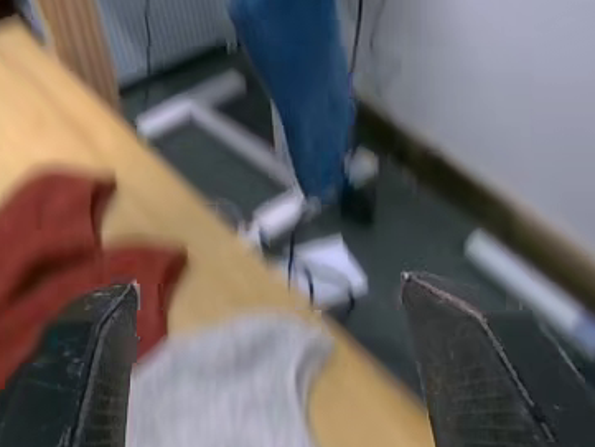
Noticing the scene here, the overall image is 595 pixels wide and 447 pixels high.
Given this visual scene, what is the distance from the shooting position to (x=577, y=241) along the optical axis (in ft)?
3.517

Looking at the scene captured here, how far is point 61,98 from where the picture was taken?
47.7cm

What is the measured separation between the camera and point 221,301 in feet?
1.068

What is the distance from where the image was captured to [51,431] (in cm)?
6.1

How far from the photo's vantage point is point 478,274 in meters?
1.158

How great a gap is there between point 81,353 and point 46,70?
1.636 feet

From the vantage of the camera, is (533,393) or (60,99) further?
(60,99)

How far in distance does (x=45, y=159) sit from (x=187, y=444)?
0.793 feet

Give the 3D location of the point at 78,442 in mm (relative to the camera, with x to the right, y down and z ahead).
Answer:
(-22, 22, 61)

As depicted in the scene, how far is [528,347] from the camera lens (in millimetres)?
75

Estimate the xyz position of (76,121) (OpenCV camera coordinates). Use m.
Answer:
(-0.160, -0.075, 0.453)

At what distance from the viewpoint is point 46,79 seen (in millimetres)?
499

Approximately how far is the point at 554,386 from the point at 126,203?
33.8cm

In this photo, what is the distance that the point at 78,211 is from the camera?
1.189 feet

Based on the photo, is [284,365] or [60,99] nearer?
[284,365]

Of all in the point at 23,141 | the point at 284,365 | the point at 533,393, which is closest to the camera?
the point at 533,393

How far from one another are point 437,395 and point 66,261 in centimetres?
28.7

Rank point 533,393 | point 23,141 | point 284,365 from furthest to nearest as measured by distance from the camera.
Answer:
point 23,141
point 284,365
point 533,393

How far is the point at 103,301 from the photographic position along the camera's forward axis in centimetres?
8.5

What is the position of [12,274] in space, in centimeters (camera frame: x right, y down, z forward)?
(-15.2, 2.7, 32.7)

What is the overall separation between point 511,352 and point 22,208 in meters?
0.352

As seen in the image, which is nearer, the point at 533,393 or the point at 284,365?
the point at 533,393
